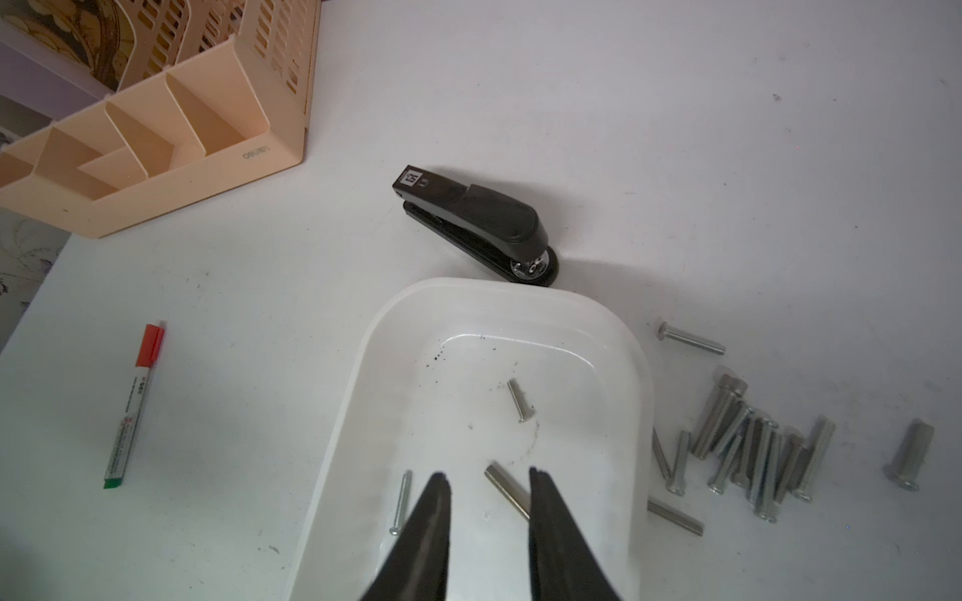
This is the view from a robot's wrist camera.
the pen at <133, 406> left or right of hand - left
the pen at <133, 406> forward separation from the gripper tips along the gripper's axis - 18 centimeters
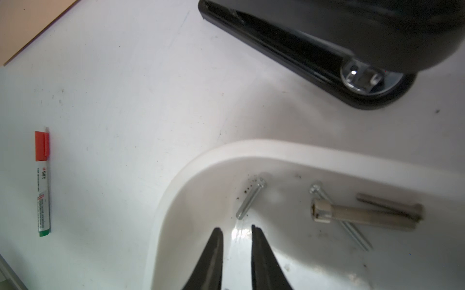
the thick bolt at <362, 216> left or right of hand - right
